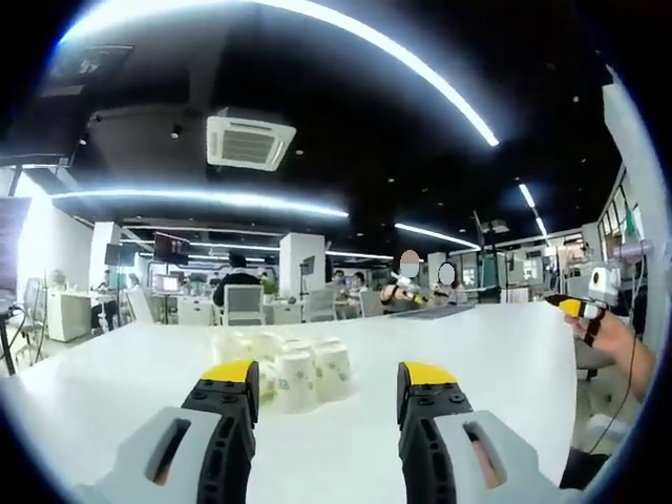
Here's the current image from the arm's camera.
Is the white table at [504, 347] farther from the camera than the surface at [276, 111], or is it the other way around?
The surface at [276, 111]
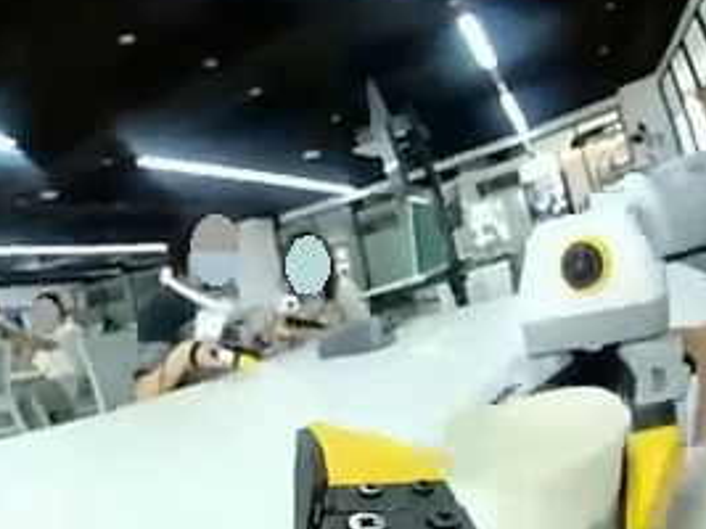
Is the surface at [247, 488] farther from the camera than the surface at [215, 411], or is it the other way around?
The surface at [215, 411]
